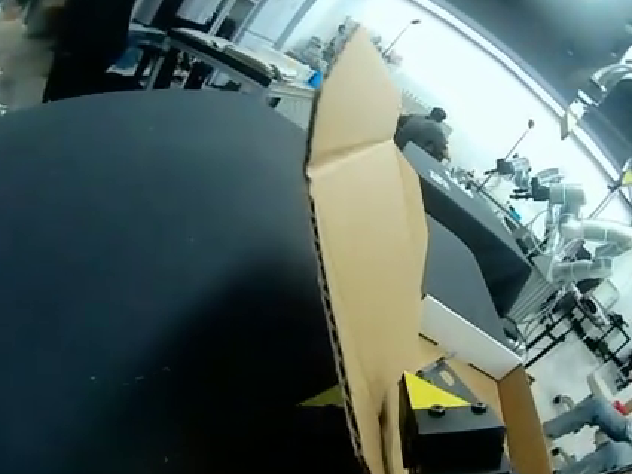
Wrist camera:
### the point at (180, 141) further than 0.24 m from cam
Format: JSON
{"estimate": true}

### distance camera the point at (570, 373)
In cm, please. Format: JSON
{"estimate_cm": 235.1}

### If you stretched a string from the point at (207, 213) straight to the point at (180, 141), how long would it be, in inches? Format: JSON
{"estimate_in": 5.6}

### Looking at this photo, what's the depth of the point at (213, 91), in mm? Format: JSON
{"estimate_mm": 593}

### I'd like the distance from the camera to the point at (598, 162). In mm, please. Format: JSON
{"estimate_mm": 3226}

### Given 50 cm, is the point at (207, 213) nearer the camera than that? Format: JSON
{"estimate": true}

